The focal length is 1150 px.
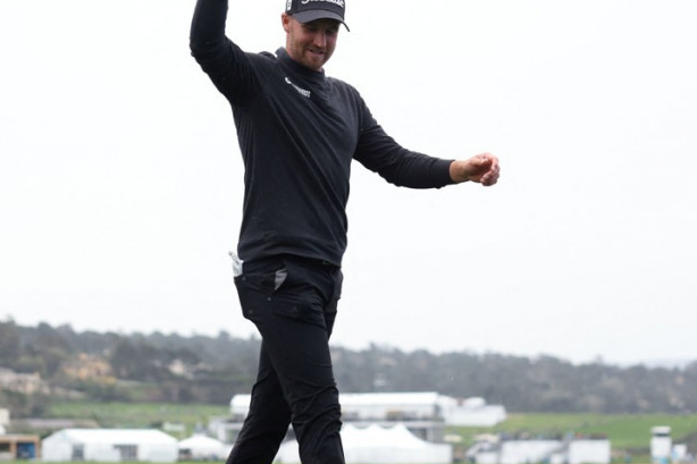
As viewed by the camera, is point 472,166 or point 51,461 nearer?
point 472,166

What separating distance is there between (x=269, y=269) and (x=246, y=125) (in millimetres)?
736

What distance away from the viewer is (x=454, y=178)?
242 inches

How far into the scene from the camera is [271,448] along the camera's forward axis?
6077 mm

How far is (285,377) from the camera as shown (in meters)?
5.63

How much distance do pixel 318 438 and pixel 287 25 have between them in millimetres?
2077

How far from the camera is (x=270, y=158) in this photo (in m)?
5.71

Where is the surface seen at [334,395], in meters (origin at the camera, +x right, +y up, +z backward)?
(-0.07, -0.81, -5.67)

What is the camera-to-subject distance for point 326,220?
18.9ft

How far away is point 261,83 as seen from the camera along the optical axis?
566cm

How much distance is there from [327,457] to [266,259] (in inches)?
39.8

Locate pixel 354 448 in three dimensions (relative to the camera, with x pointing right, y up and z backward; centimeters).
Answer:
(35, -1211, -6398)

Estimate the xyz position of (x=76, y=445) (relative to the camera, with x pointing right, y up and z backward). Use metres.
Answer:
(-18.37, -14.43, -77.90)

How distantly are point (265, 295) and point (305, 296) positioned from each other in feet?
0.65

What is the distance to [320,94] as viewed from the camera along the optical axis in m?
5.88

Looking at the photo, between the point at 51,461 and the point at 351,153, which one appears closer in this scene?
the point at 351,153

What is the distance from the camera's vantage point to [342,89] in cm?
619

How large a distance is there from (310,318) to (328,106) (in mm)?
1111

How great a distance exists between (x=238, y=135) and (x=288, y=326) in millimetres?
1030

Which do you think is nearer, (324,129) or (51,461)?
(324,129)

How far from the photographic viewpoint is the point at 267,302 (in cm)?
560
